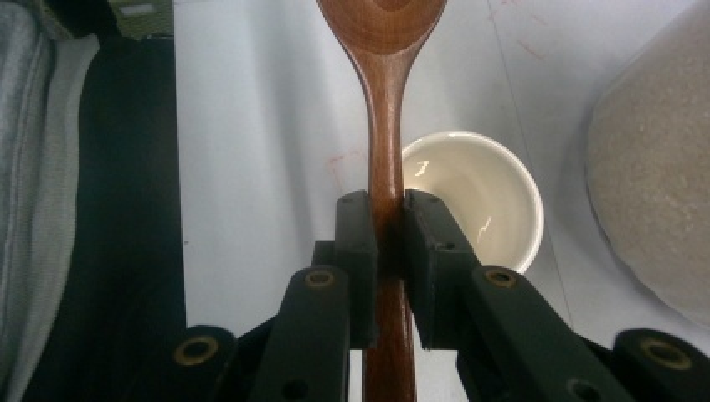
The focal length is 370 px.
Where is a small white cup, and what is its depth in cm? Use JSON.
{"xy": [481, 196], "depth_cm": 16.4}
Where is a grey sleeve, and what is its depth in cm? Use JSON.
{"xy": [32, 168], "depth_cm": 24.2}
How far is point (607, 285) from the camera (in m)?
0.200
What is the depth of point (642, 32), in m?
0.236
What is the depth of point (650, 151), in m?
0.150
